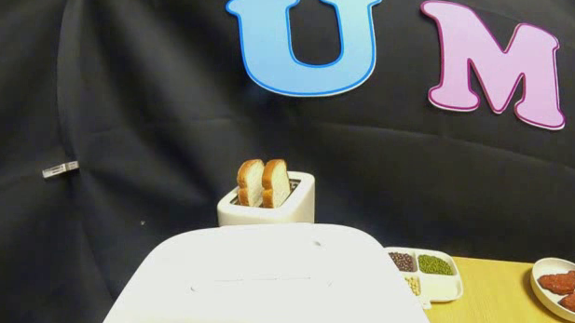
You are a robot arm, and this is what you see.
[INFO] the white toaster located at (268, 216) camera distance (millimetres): 402
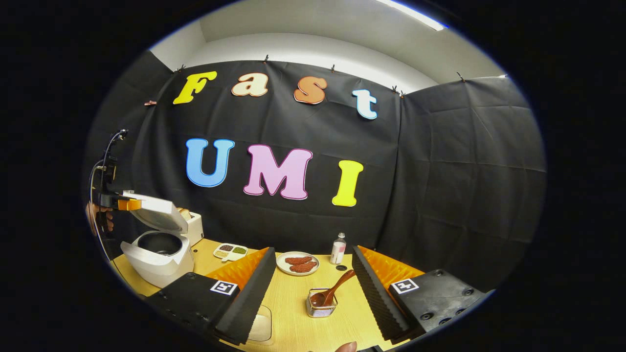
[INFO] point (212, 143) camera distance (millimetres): 744
